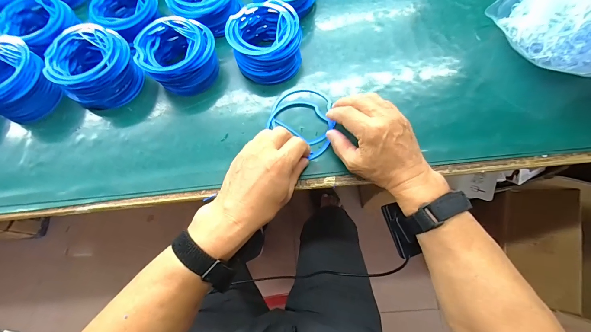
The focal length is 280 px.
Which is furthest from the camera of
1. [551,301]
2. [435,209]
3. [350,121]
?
[551,301]

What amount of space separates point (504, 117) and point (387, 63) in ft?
0.593

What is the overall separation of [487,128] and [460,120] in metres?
0.035

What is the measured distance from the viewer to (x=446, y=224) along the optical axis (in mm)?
293

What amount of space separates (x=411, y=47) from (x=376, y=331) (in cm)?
47.6

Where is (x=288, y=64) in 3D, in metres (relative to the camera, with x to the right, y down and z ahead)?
(-0.010, -0.153, 0.420)

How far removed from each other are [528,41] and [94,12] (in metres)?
0.659

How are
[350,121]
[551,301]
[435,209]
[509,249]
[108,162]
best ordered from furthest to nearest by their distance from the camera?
[509,249], [551,301], [108,162], [350,121], [435,209]

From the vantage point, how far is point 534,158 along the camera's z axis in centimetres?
36.5

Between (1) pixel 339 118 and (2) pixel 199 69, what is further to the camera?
(2) pixel 199 69

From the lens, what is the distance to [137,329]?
0.257 metres

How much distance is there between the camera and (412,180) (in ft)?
1.036

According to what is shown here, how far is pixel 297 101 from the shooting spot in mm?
412

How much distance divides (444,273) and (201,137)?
1.141ft

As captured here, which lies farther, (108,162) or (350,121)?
(108,162)

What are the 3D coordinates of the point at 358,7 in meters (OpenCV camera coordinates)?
(0.107, -0.268, 0.472)

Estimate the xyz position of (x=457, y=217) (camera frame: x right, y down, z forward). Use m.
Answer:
(0.172, 0.055, 0.296)

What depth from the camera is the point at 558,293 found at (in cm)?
61.2

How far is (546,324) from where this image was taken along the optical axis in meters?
0.239

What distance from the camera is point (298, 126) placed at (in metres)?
0.399

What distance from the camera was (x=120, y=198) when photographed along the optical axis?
0.376 m

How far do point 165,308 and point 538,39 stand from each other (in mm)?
574

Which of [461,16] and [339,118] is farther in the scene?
[461,16]
